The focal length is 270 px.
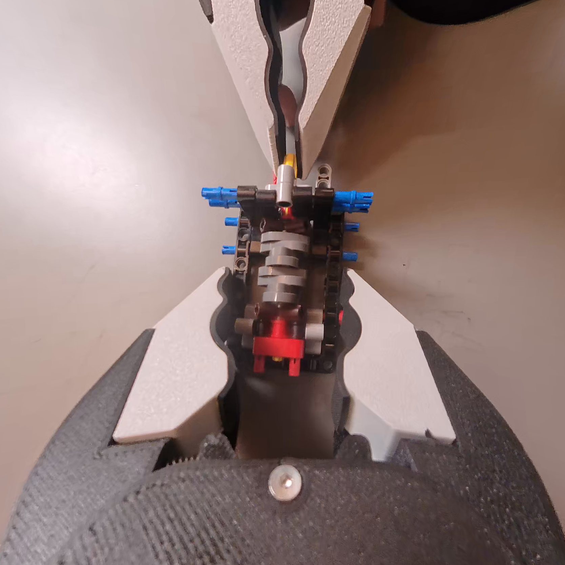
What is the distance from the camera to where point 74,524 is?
0.152 ft

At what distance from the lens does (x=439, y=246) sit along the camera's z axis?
0.522 feet

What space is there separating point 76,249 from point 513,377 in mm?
252

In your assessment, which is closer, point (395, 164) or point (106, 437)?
point (106, 437)

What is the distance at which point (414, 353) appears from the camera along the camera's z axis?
81 millimetres

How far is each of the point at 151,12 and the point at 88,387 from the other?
24.8cm

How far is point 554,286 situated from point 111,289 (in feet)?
0.821

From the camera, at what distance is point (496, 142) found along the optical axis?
174 millimetres

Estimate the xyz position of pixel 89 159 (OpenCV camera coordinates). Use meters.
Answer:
(-0.118, -0.075, 0.175)

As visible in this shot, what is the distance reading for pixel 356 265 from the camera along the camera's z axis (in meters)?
0.157

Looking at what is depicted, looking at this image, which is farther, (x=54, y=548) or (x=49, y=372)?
(x=49, y=372)

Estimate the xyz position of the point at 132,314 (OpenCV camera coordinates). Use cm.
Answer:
(-8.3, 1.8, 15.2)

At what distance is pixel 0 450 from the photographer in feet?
0.446

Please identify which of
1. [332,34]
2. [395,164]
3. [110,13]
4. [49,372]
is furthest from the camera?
[110,13]

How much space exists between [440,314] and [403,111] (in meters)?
0.131

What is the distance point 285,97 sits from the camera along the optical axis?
16.2cm

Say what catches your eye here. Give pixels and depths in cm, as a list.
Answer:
- lego assembly [284,273]: 12.4 cm

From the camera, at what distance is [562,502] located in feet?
0.414
